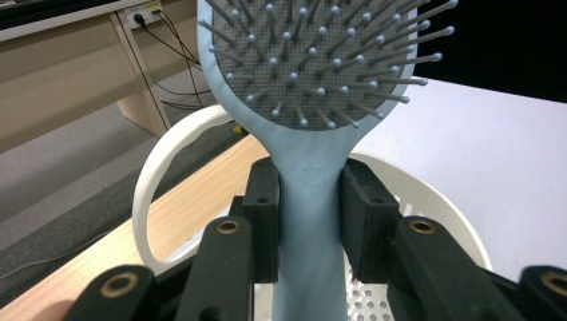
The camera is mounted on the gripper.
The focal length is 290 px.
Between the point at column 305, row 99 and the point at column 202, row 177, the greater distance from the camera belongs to the point at column 202, row 177.
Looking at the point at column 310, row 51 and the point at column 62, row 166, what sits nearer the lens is the point at column 310, row 51.
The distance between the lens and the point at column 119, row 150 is 1.67 m.
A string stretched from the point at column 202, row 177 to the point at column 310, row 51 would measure 0.32 m.
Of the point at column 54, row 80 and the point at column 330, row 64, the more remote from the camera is the point at column 54, row 80.
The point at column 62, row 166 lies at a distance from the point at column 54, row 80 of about 0.64 m.
